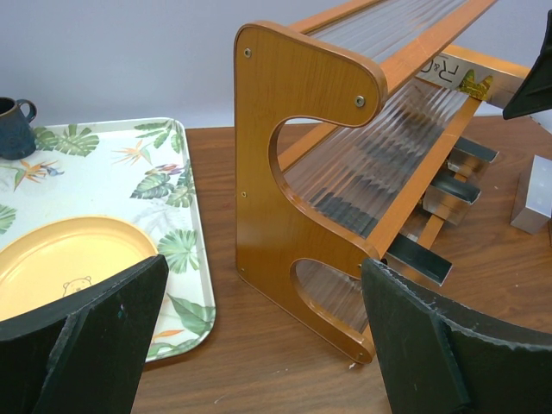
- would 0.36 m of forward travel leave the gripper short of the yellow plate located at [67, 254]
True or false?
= false
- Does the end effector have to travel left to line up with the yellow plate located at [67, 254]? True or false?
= true
